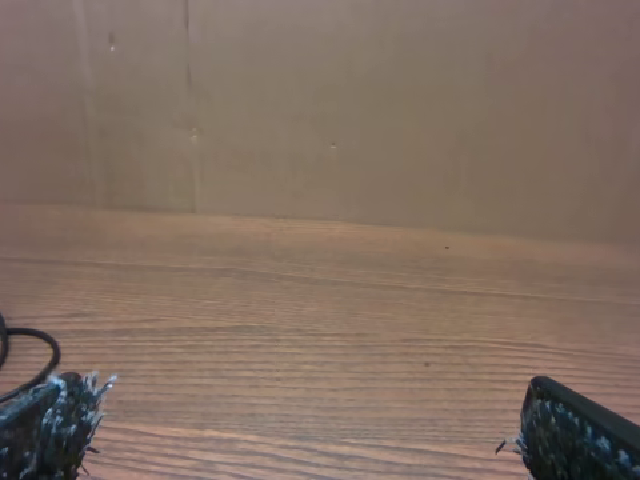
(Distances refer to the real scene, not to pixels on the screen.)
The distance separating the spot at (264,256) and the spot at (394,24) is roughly 32.8 cm.
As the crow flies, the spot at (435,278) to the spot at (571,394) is 43.7 cm.
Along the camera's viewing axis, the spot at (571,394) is 8.4 cm out.
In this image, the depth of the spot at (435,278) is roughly 51.2 cm.
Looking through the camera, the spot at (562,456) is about 8.3 cm away.
